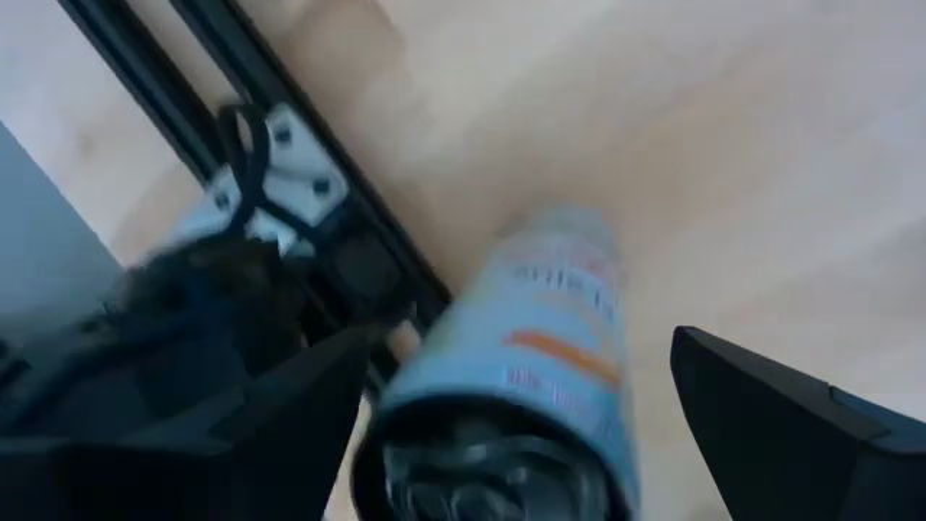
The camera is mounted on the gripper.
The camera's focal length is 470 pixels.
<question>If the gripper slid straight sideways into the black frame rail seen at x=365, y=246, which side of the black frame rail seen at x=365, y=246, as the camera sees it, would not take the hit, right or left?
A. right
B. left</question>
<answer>B</answer>
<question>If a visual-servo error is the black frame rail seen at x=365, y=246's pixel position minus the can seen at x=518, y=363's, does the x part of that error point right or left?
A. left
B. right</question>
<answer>A</answer>
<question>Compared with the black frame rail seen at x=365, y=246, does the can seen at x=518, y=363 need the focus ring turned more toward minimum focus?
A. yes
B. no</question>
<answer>A</answer>
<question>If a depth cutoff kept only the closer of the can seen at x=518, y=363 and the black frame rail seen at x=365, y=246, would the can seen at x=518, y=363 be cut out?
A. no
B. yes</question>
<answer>A</answer>
